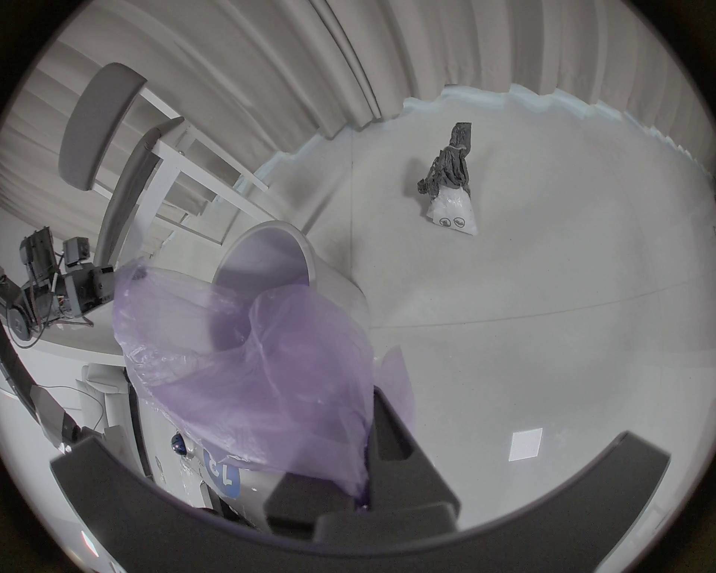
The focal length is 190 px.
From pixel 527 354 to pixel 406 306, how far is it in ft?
0.846

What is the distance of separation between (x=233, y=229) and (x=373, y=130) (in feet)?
2.270

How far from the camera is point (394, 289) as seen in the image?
407 mm

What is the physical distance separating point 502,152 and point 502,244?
0.919 ft

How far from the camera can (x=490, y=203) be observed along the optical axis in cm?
35.9

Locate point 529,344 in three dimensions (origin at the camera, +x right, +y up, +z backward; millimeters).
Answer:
(320, -107, -274)

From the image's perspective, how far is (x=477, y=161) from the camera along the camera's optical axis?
39.1 cm

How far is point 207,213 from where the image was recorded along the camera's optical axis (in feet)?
3.147

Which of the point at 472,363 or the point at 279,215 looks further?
the point at 279,215

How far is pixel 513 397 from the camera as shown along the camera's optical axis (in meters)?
0.264

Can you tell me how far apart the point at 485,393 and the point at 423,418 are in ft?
0.420

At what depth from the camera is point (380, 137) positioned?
53.7 cm

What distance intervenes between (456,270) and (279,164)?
0.828 m

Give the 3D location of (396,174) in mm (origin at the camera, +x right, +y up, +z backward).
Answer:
(109, 306, -476)

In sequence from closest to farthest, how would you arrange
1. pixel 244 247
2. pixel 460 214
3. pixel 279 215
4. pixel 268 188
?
1. pixel 244 247
2. pixel 460 214
3. pixel 279 215
4. pixel 268 188

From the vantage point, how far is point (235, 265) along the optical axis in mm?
297

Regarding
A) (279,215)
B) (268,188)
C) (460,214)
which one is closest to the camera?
(460,214)

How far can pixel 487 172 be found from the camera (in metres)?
0.374

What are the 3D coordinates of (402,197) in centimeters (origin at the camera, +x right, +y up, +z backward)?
(11.6, 22.4, -45.1)

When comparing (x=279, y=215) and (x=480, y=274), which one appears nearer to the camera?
(x=480, y=274)

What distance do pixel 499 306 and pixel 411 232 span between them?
0.795 ft

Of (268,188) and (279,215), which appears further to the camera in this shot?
(268,188)

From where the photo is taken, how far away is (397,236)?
433 mm
